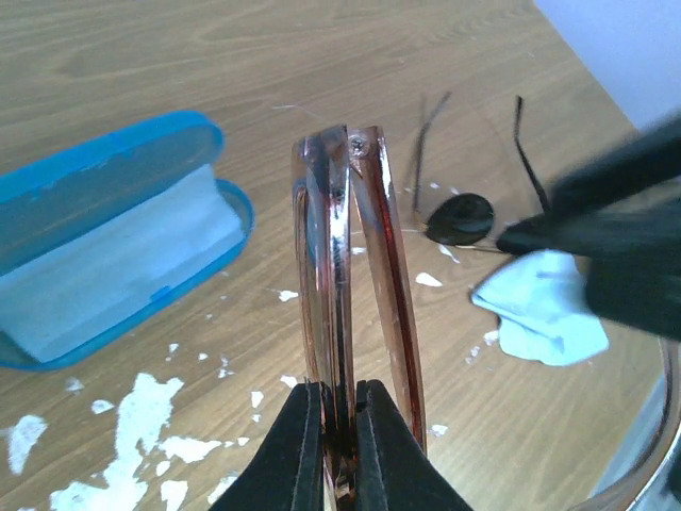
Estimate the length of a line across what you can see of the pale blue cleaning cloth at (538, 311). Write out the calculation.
Physical size: about 9.7 cm
Endpoints: (514, 262), (565, 365)
Size in pixels = sqrt((565 - 514)^2 + (365 - 262)^2) = 115 px
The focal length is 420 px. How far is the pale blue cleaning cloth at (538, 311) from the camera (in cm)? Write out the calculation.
Depth = focal length * physical size / size in pixels = 420 * 9.7 / 115 = 35.4 cm
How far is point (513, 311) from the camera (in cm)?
34.9
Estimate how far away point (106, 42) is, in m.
0.305
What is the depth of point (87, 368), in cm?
23.1
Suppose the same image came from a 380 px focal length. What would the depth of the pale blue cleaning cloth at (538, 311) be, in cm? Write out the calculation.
Depth = focal length * physical size / size in pixels = 380 * 9.7 / 115 = 32.1 cm
